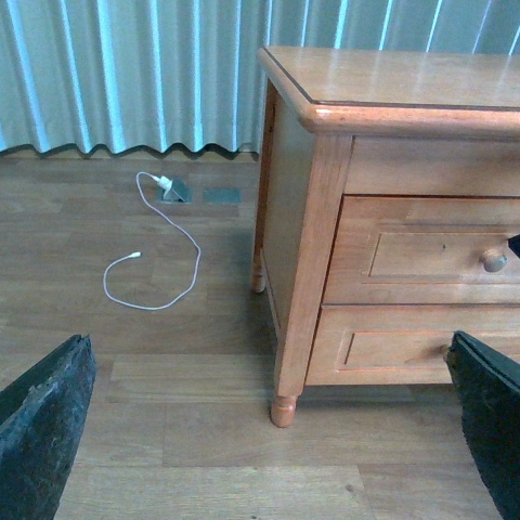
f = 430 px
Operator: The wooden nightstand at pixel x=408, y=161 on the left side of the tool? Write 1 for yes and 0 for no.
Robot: 0
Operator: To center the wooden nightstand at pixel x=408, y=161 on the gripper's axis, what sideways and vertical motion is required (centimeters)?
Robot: 18 cm right, 6 cm down.
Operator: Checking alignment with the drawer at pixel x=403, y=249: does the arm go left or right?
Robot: Right.
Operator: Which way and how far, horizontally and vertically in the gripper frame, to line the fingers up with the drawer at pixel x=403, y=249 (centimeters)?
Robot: 20 cm right, 16 cm down.
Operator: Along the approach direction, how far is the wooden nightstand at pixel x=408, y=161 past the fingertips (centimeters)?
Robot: 35 cm.
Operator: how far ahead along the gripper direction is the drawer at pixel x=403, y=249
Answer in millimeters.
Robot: 359 mm.
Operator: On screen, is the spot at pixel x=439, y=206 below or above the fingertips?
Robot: Above.
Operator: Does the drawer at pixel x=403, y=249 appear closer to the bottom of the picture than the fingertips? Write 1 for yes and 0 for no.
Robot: 0.
